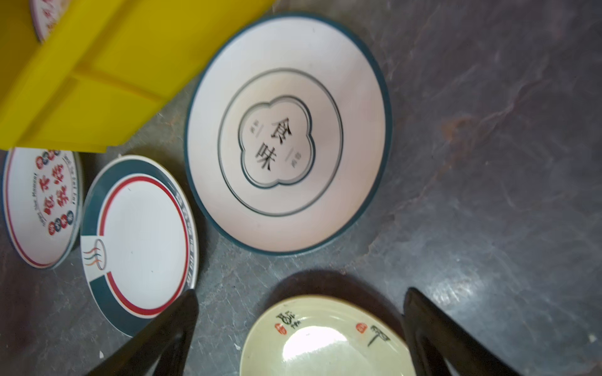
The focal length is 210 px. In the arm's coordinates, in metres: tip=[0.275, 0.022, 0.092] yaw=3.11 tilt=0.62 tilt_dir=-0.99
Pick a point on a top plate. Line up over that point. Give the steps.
Top plate: pixel (49, 216)
Where the gripper would land: (333, 252)
Error right in the image ≈ -0.410 m
Error up in the image ≈ 0.012 m
Image right, in the arm's axes = (cos(yaw), sin(yaw)) = (cos(3.11), sin(3.11)) = (-1.000, 0.032)
Image up, in the arm's axes = (-sin(yaw), cos(yaw)) = (-0.032, -1.000)
Move = error right × image right + error up × image up = -0.410 × (-1.000, 0.032) + 0.012 × (-0.032, -1.000) = (0.410, -0.025) m
Goal = tip + move = (0.275, 0.022) + (0.410, -0.025) = (0.685, -0.003) m
Distance to move = √(0.410² + (-0.025)²) = 0.411 m
Lined up to begin with (within 0.02 m)? 0.411 ≥ 0.02, so no
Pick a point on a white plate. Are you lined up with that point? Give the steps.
White plate: pixel (287, 144)
Where the gripper would land: (333, 252)
Error right in the image ≈ -0.038 m
Error up in the image ≈ 0.084 m
Image right, in the arm's axes = (cos(yaw), sin(yaw)) = (cos(3.11), sin(3.11)) = (-1.000, 0.032)
Image up, in the arm's axes = (-sin(yaw), cos(yaw)) = (-0.032, -1.000)
Move = error right × image right + error up × image up = -0.038 × (-1.000, 0.032) + 0.084 × (-0.032, -1.000) = (0.035, -0.085) m
Goal = tip + move = (0.275, 0.022) + (0.035, -0.085) = (0.310, -0.063) m
Distance to move = √(0.035² + (-0.085)²) = 0.092 m
Lined up (within 0.02 m)? 0.092 ≥ 0.02, so no
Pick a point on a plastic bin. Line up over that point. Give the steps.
Plastic bin: pixel (84, 86)
Where the gripper would land: (333, 252)
Error right in the image ≈ -0.184 m
Error up in the image ≈ 0.125 m
Image right, in the arm's axes = (cos(yaw), sin(yaw)) = (cos(3.11), sin(3.11)) = (-1.000, 0.032)
Image up, in the arm's axes = (-sin(yaw), cos(yaw)) = (-0.032, -1.000)
Move = error right × image right + error up × image up = -0.184 × (-1.000, 0.032) + 0.125 × (-0.032, -1.000) = (0.180, -0.131) m
Goal = tip + move = (0.275, 0.022) + (0.180, -0.131) = (0.455, -0.109) m
Distance to move = √(0.180² + (-0.131)²) = 0.223 m
Lined up to begin with (within 0.02 m)? 0.223 ≥ 0.02, so no
